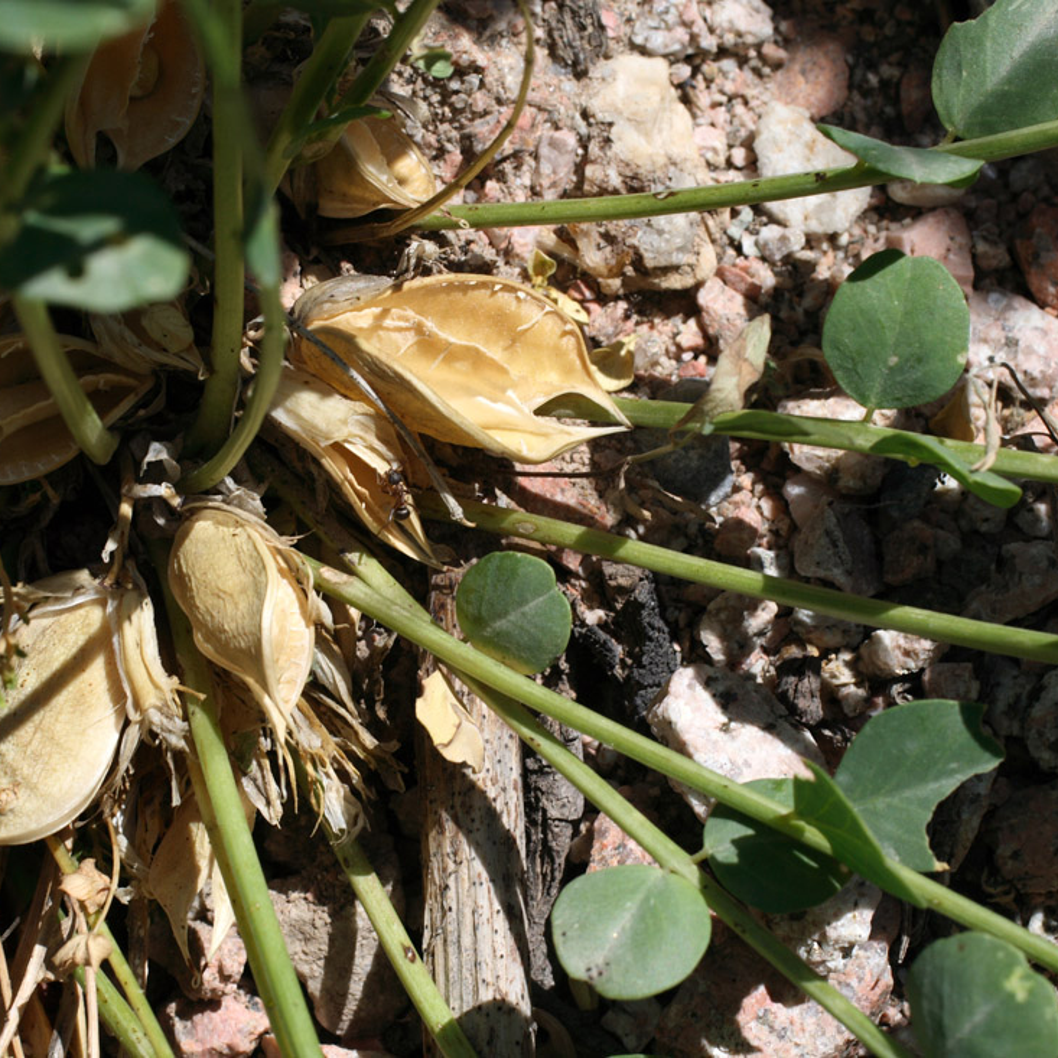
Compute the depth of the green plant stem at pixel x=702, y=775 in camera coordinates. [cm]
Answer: Around 13.8 centimeters.
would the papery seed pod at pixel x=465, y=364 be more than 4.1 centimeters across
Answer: Nope.
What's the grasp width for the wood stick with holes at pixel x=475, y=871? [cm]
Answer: Around 0.9 centimeters.
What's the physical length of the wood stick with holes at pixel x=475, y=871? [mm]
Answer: Around 49 millimeters.
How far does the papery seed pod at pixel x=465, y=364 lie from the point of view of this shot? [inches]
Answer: Around 6.1 inches.
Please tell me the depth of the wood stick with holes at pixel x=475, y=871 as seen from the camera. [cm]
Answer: Around 15.6 centimeters.
